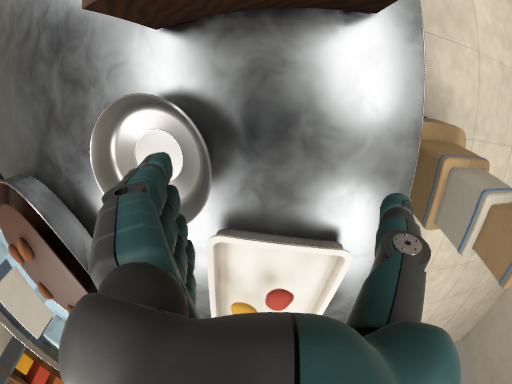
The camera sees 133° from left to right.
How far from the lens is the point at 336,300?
1.298ft

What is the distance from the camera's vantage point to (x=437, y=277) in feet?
4.945

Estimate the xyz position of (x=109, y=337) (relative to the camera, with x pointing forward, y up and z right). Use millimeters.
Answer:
(27, -26, -26)

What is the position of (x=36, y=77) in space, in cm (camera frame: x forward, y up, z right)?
(22.7, 21.6, -41.4)

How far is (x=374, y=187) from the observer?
277 millimetres

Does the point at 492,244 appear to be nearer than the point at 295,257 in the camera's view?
No

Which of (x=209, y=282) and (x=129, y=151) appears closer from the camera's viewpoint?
(x=129, y=151)

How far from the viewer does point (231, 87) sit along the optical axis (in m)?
0.237

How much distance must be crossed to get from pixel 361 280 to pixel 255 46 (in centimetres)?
41.6

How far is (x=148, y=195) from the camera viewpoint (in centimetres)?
9.0

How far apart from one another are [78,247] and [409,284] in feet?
1.651

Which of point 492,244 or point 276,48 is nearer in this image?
point 276,48

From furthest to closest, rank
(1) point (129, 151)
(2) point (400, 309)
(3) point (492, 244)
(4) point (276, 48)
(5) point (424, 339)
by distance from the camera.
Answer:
(3) point (492, 244)
(1) point (129, 151)
(4) point (276, 48)
(2) point (400, 309)
(5) point (424, 339)

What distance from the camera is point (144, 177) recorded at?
0.109 metres

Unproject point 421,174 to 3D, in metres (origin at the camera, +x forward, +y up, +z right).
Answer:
(0.762, 0.075, 0.709)

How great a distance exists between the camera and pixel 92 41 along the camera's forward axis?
207 millimetres

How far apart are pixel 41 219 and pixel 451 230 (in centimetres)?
131.7

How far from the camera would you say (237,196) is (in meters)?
0.303

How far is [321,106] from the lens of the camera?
238mm

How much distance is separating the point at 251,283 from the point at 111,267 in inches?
14.18

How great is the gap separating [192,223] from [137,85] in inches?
8.61

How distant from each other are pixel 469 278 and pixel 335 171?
110.28 inches

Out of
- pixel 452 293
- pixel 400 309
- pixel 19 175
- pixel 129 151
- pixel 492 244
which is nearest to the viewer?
pixel 400 309
